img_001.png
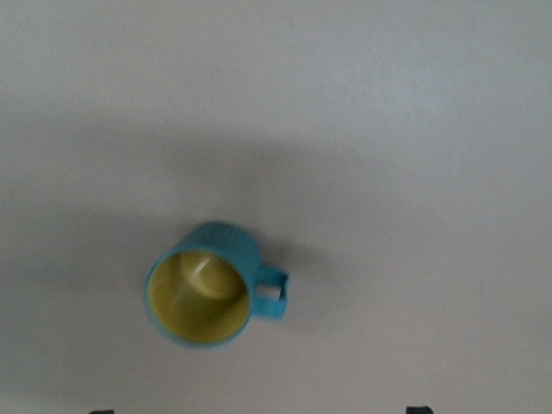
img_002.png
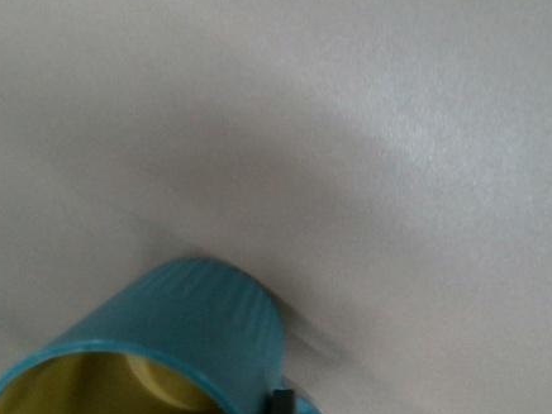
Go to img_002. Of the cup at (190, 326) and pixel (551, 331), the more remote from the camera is pixel (551, 331).
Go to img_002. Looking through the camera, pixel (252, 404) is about 0.136 metres away.
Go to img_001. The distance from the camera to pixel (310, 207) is 0.437 metres.
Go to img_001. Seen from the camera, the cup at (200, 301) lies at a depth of 0.445 metres.
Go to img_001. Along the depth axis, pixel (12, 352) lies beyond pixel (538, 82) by 0.091 metres.
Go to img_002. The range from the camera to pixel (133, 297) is 0.161 metres.
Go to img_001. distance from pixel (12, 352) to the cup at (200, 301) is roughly 0.212 metres
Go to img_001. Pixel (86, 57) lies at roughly 0.429 metres from the camera.
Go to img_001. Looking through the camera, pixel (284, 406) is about 0.478 metres away.
